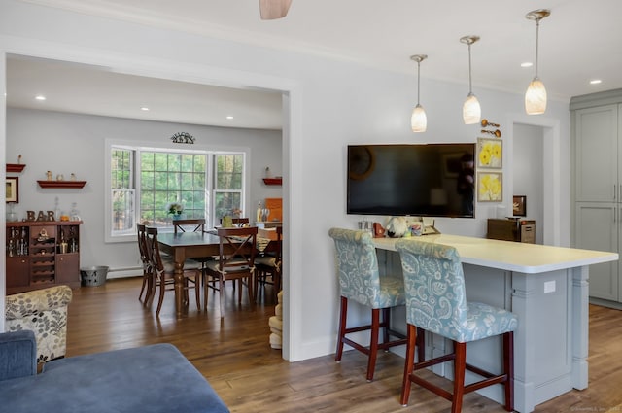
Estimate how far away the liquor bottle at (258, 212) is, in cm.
719.1
